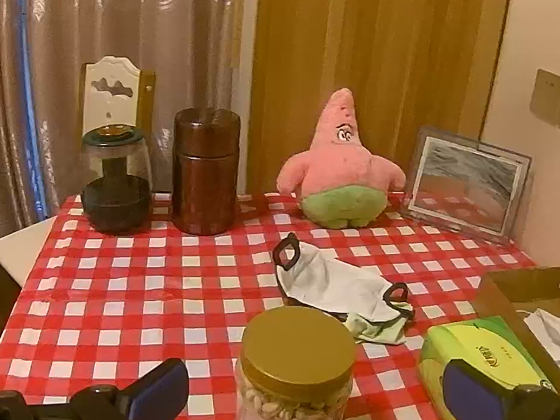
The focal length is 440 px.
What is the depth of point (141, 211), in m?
0.695
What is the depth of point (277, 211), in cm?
80.9
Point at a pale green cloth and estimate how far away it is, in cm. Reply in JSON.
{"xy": [379, 331], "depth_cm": 55.0}
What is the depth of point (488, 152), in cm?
75.5
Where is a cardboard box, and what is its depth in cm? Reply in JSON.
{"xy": [536, 281], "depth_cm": 62.4}
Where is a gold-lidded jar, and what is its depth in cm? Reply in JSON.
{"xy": [297, 392], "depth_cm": 31.9}
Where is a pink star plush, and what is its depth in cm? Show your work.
Position in the image: (343, 167)
Edges: (312, 140), (383, 211)
Apparent size = √((383 − 312)² + (211 − 140)²) = 100 px
Real size ≈ 17.9 cm
Distance = focal length × real size ÷ apparent size = 440 × 17.9 ÷ 100 = 78.8 cm
